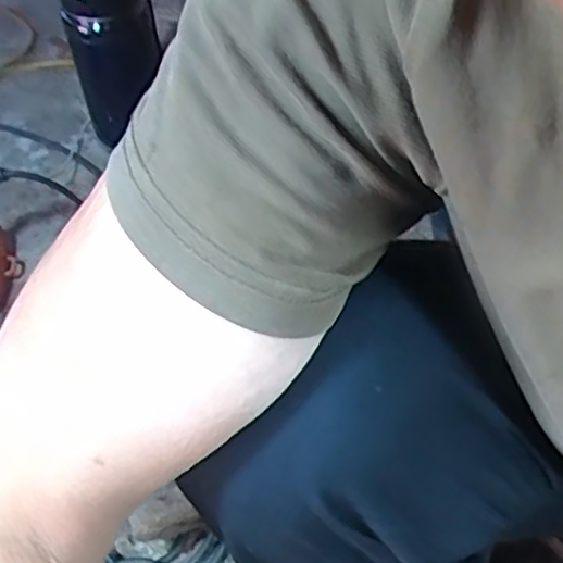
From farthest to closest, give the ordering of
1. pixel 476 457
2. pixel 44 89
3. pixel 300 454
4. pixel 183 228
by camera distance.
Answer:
pixel 44 89
pixel 476 457
pixel 300 454
pixel 183 228

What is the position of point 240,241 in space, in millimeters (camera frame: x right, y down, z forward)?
(-11, -11, 187)

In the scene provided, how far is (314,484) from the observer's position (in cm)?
21.3

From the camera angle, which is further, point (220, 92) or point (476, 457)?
point (476, 457)

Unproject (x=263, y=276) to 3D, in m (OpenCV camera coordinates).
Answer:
(-0.005, -0.001, 0.190)

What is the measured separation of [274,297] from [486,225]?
0.058m

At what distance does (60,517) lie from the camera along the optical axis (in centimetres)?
21.9

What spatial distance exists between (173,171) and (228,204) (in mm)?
19

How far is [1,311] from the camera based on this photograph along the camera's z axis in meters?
0.773

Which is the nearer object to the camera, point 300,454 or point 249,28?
point 249,28

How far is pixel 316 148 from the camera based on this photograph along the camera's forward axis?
18.3 centimetres

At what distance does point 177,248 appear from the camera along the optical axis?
0.192 meters

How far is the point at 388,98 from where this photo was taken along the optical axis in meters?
0.177

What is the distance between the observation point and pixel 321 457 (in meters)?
0.213

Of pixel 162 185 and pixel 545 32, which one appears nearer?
pixel 545 32

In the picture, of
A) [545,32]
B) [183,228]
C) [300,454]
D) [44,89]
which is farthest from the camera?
[44,89]

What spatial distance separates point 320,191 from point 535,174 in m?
0.053

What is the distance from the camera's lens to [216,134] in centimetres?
18.8

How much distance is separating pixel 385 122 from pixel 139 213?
0.072 m

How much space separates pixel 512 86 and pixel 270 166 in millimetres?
62

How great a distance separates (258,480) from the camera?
0.698 feet

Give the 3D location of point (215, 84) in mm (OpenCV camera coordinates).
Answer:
(-18, -53, 187)

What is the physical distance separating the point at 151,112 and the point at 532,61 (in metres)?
0.103
